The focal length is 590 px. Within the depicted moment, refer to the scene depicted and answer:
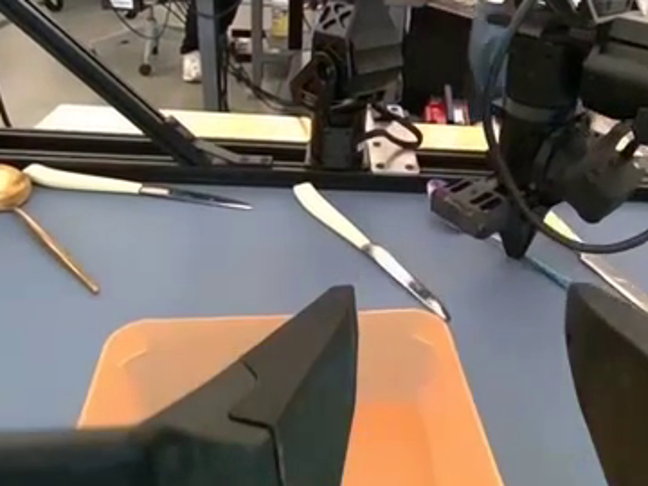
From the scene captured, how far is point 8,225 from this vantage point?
1.730 ft

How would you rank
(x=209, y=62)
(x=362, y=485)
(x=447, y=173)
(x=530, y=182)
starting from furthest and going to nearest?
(x=209, y=62) > (x=447, y=173) > (x=530, y=182) > (x=362, y=485)

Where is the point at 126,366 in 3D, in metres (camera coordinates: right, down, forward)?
(-0.104, 0.066, 0.331)

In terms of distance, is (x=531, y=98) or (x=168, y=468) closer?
(x=168, y=468)

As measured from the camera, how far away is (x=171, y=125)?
579mm

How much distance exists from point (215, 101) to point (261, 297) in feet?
5.066

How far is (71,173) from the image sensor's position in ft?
1.924

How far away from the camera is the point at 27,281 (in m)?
0.467

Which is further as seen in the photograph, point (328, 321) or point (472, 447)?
point (472, 447)

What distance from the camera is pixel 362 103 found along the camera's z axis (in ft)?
1.840

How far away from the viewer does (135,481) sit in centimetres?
3.8

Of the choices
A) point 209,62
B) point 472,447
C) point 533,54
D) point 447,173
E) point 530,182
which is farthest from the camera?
point 209,62

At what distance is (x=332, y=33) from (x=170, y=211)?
21.9cm

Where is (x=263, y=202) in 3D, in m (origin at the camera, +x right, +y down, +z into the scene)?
(-0.056, -0.040, 0.574)

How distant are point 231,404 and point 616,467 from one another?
58 mm

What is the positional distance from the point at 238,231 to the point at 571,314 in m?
0.450

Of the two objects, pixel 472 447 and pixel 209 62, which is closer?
pixel 472 447

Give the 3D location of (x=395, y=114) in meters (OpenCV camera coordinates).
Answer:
(0.081, -0.145, 0.646)

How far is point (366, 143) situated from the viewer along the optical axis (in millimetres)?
622

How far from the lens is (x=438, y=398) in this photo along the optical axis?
35.1cm

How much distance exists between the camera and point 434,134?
67.2 cm

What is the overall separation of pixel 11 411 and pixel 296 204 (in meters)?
0.290

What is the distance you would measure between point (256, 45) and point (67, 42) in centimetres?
222.8
